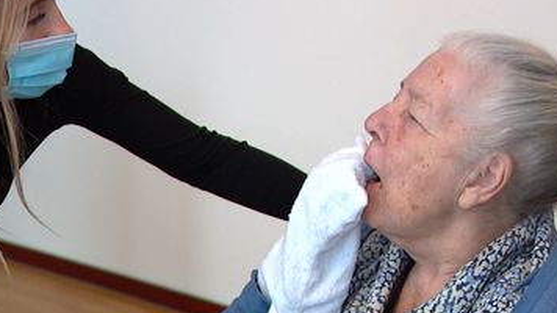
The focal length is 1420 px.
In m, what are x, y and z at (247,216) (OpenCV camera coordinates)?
(-0.09, 0.18, 4.21)

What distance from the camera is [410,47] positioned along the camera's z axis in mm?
3770

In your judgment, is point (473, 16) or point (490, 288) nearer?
point (490, 288)

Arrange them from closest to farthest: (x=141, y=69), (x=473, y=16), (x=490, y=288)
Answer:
(x=490, y=288) < (x=473, y=16) < (x=141, y=69)

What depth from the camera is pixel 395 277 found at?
181 cm

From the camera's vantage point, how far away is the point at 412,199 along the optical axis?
5.62 feet

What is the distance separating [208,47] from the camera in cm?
424

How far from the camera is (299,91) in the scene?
406 centimetres

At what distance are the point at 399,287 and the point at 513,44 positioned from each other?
0.34 m

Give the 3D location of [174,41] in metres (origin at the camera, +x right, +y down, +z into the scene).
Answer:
(-0.31, -0.35, 4.31)

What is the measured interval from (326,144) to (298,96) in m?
0.17

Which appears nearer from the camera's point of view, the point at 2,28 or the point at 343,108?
the point at 2,28

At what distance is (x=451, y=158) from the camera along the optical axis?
5.53 feet

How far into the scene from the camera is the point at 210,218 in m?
4.32

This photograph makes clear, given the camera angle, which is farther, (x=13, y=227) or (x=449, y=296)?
(x=13, y=227)

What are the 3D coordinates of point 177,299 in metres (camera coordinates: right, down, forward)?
(-0.31, 0.45, 4.44)

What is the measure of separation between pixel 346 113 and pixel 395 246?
212 cm

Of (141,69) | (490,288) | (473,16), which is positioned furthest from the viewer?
(141,69)

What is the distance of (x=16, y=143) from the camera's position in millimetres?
1793

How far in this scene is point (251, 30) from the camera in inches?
163

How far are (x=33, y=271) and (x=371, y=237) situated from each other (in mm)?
3119

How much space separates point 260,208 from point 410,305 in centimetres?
38

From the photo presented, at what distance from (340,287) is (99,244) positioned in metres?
2.96
